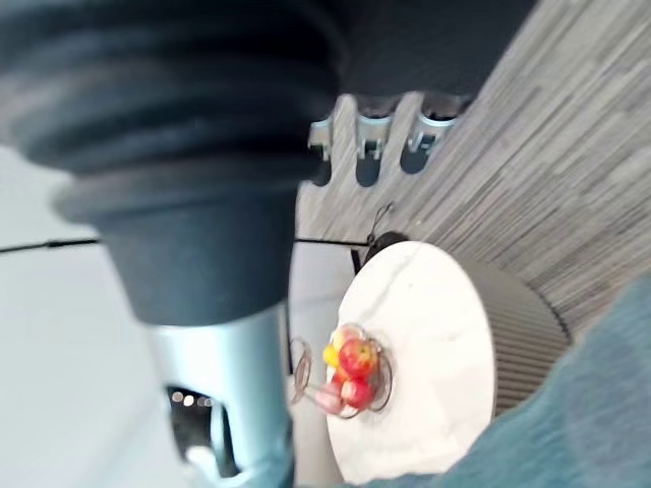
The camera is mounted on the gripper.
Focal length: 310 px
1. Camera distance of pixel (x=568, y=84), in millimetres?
It's about 807 mm away.
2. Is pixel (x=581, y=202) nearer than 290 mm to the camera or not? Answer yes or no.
no
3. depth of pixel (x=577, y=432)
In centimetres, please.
It's 10.0 cm away.
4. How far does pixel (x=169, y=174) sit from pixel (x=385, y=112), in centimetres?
About 9.7 cm.
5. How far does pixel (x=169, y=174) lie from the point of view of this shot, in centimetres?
About 4.1 cm from the camera.
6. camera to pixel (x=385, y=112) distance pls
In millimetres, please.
Estimated at 115 mm.
